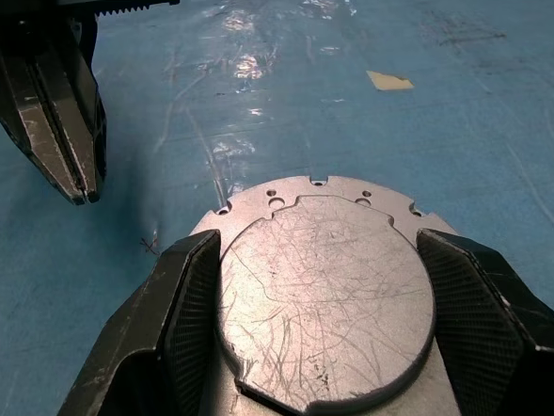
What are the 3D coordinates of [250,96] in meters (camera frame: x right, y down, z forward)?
(-0.017, -0.073, 0.245)

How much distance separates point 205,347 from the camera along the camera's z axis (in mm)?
83

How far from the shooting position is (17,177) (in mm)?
206

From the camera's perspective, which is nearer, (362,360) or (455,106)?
(362,360)

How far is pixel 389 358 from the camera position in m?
0.076

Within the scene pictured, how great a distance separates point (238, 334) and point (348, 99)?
0.620 feet

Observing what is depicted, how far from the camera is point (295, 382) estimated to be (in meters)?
0.074

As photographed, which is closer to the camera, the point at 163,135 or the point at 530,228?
the point at 530,228

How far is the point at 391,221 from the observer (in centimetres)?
10.8

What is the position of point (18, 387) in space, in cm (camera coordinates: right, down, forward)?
(-8.9, 6.2, 12.8)

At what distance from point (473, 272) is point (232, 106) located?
0.192 m

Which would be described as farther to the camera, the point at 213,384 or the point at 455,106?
the point at 455,106

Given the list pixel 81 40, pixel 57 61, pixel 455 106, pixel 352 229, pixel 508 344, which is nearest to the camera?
pixel 508 344

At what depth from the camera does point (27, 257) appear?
0.546ft

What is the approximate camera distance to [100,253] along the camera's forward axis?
0.541 feet

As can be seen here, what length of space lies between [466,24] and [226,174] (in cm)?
24.8

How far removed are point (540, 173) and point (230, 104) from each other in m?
0.176

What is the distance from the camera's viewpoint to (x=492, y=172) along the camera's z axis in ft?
0.597

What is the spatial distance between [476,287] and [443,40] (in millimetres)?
267

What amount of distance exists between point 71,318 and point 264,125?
0.141 m

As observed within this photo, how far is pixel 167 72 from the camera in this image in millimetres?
277

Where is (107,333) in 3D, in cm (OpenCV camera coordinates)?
(-3.0, 2.2, 6.5)

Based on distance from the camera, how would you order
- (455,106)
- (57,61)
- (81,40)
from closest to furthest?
1. (57,61)
2. (81,40)
3. (455,106)
